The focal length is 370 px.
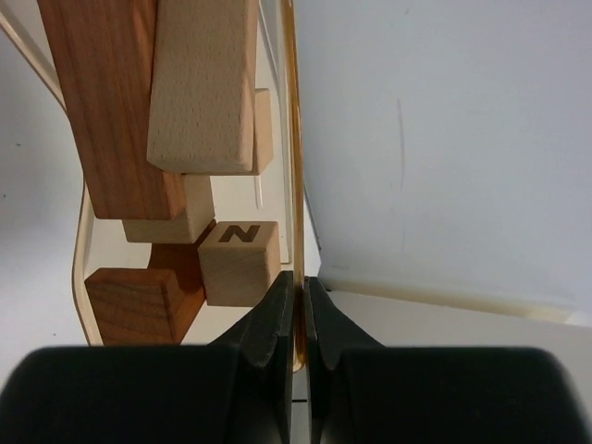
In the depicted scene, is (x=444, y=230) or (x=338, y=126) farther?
(x=444, y=230)

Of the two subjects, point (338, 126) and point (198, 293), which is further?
point (338, 126)

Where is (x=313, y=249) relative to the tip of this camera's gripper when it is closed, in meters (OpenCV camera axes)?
(0.023, 0.023, 0.567)

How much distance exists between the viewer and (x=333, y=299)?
88.7cm

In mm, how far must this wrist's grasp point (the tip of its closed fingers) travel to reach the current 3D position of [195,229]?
45

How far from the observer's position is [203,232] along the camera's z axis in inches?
5.66

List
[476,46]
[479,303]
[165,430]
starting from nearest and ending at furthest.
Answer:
[165,430]
[476,46]
[479,303]

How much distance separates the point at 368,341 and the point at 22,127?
19.2cm

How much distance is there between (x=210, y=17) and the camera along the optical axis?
0.102 metres

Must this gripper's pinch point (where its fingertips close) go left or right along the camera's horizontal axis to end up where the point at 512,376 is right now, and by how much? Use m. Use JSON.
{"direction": "right", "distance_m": 0.021}

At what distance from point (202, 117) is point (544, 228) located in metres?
0.659

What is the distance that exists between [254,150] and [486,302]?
2.682ft

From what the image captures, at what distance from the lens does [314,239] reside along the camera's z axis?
740 mm

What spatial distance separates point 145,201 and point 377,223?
62.0 centimetres

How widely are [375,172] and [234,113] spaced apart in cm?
52.1

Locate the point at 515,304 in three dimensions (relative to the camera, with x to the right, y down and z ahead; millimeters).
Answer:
(460, 169, 780)

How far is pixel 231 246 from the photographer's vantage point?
13.6cm

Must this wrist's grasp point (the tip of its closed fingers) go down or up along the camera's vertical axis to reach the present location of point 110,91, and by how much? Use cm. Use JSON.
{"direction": "up", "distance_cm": 6.0}

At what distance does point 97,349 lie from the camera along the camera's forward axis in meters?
0.034

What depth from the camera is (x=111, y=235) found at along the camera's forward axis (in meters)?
0.228

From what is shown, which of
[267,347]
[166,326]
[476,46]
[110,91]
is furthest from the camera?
[476,46]

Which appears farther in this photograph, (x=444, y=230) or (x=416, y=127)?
(x=444, y=230)

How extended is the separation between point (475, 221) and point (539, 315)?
1.040 ft

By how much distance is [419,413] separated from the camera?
30 millimetres

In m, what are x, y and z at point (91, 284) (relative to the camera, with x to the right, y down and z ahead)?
(-0.071, 0.019, 0.121)

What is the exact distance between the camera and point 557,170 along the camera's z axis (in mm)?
509

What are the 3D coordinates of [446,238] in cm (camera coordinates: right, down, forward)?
(27.1, 2.2, 68.5)
